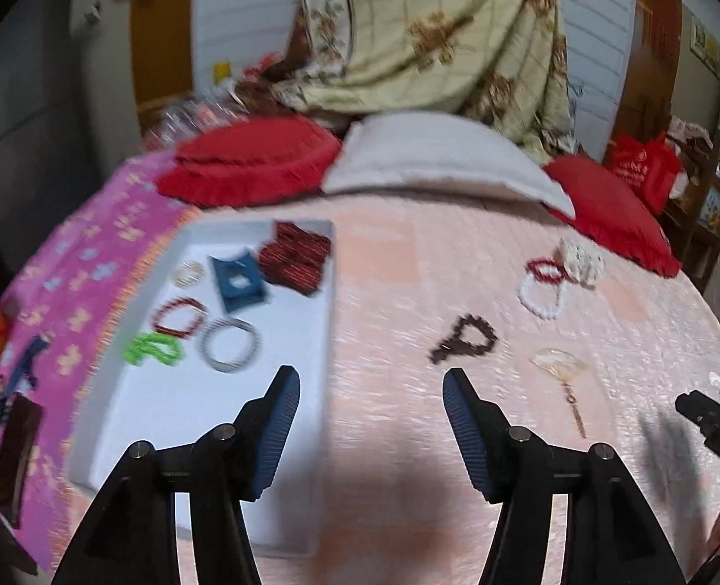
3D distance between the point at (276, 541) and the point at (304, 312) (centimetres) ... 20.8
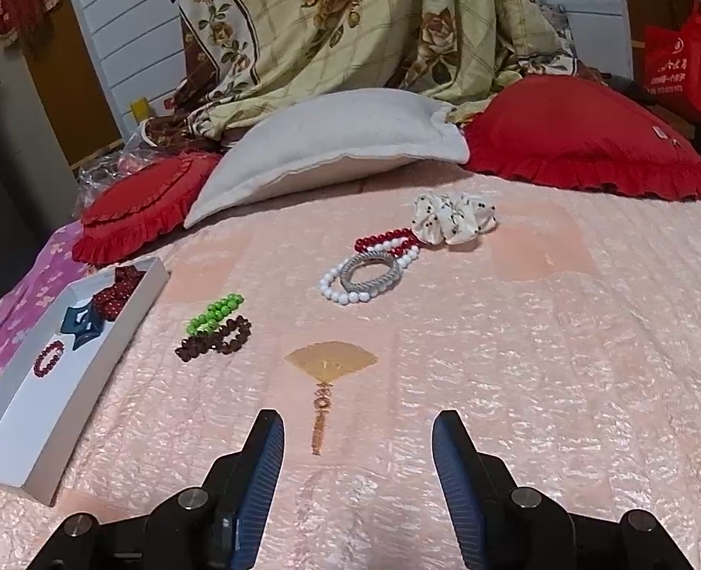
3D distance between the point at (534, 199) and the point at (29, 393) (centimetres) ... 66.8
